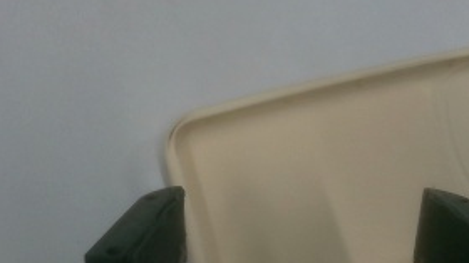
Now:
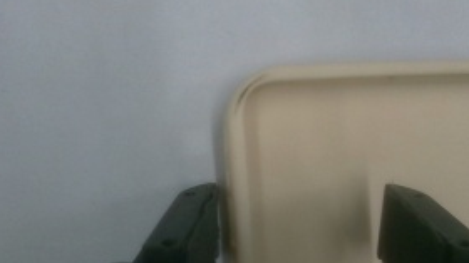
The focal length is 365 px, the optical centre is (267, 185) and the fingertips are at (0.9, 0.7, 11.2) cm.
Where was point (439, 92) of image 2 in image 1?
[330, 104]
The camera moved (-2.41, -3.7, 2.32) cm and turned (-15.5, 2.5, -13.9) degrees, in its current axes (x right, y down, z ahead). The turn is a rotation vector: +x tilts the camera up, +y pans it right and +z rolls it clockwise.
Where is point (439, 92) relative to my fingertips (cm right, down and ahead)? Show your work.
Match in image 1: (330, 104)
Lens distortion: small
Without the rotation = (330, 104) rotated by (15.5, -2.5, 13.9) degrees = (351, 11)
Disparity in x = 351 − 439 = -88 px
Pixels from centre = 351 − 267 = 84 px
Depth = (focal length × move right − pixels from centre × move ahead) / disparity = (365 × (-2.41) − 84 × 2.32) / (-88) = (-879.65 − 194.88) / (-88) = -1074.53 / (-88) = 12.2 cm
Right of the camera = (x − centre x) × depth / focal length = (439 − 267) × 12.2 / 365 = 5.7 cm
Down from the camera = (y − centre y) × depth / focal length = (92 − 185) × 12.2 / 365 = -3.1 cm
Offset = (right, down, depth) − fingertips = (5.7, -3.1, 12.2) − (0.9, 0.7, 11.2) = (4.8, -3.8, 1.0) cm
Would closing now pinch that exact spot? no
